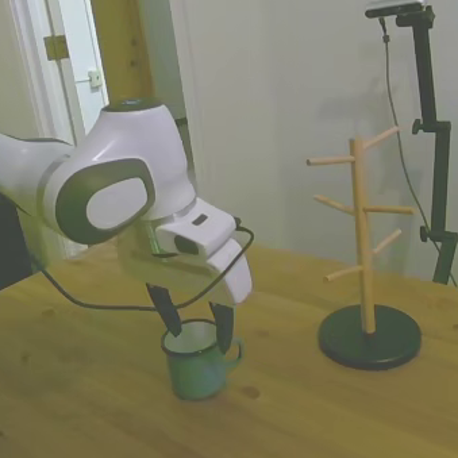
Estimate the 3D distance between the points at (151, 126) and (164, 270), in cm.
20.8
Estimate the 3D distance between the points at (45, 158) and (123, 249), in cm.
18.6
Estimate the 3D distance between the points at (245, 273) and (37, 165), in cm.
27.0
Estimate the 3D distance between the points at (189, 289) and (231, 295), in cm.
7.1
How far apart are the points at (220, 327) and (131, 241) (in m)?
0.161
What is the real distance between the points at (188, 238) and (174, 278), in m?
0.101
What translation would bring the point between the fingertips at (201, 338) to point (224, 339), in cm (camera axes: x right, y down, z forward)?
3.2, -1.3, -4.4
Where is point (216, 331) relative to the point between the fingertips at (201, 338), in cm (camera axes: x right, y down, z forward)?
2.1, -2.5, -4.8
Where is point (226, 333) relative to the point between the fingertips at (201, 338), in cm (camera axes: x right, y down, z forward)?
3.4, -2.2, -4.5
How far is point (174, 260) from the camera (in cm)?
66.0
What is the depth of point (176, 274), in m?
0.667
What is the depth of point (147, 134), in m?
0.572
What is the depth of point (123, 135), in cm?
56.2
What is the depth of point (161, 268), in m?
0.680
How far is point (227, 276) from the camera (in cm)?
60.5
